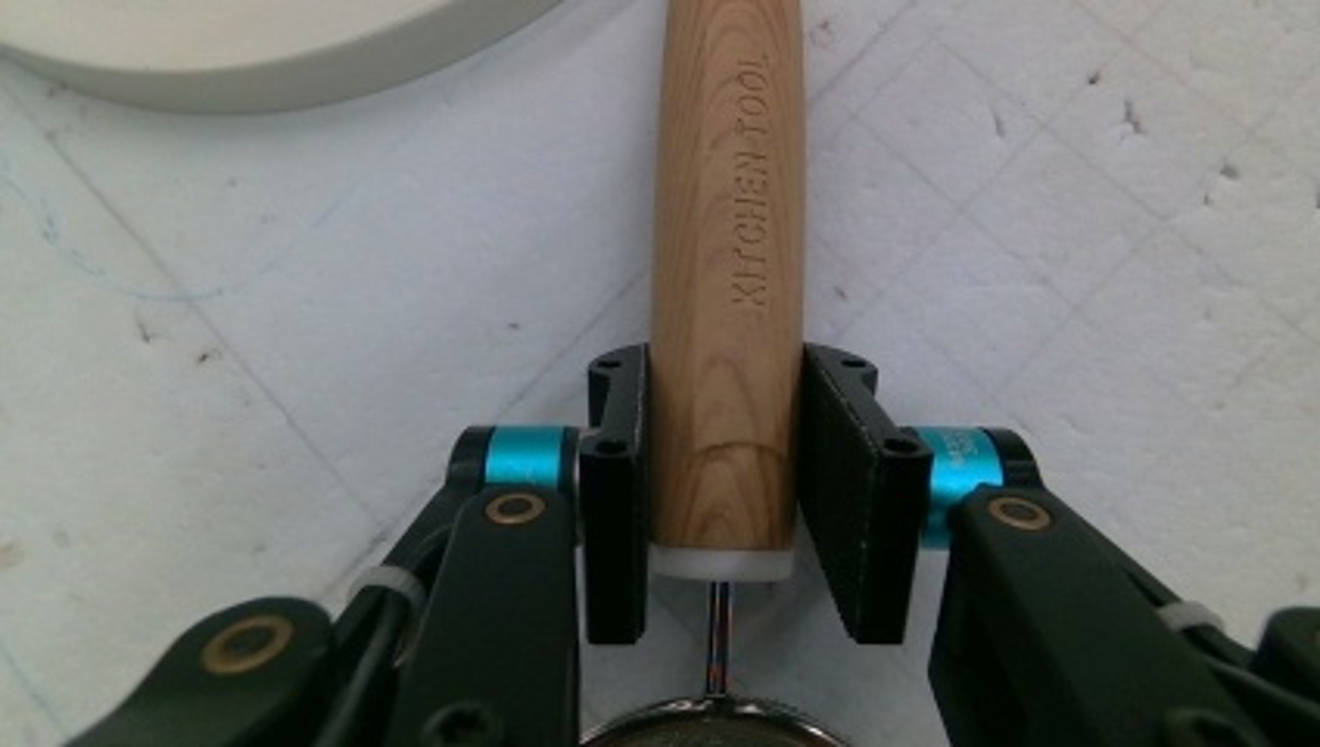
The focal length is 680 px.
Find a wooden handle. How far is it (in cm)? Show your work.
Location: (726, 291)
Opposite edges: (655, 275), (801, 275)
Span in pixels = 801 − 655 = 146 px
True span ≈ 1.8 cm
Depth = focal length × true span ÷ span in pixels = 680 × 1.8 ÷ 146 = 8.4 cm
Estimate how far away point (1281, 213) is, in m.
0.103
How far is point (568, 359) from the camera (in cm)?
11.2
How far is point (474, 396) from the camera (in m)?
0.113
